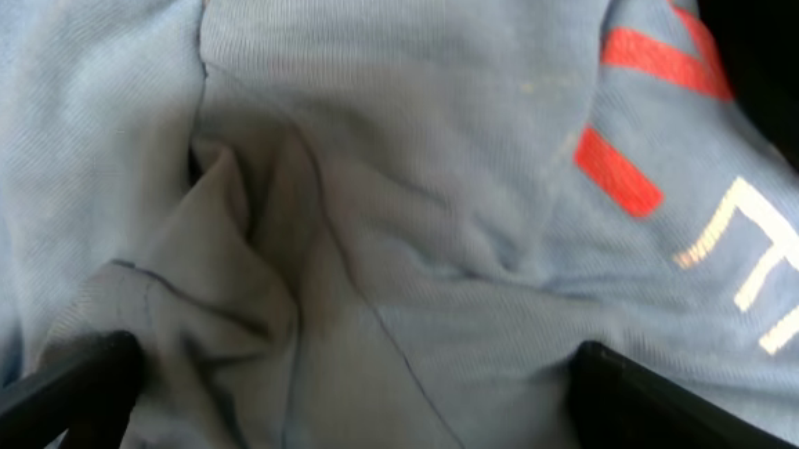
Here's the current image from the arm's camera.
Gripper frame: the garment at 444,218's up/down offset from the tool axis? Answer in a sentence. Aligning the fingers with the garment at 444,218, as seen in the wrist camera, takes a vertical move of 25 millimetres up.
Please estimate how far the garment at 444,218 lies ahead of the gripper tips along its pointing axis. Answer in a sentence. The forward offset of the garment at 444,218 from the gripper's fingertips along the gripper's axis is 16 millimetres.
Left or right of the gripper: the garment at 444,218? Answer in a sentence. With the gripper as reference, the garment at 444,218 sits to the right.
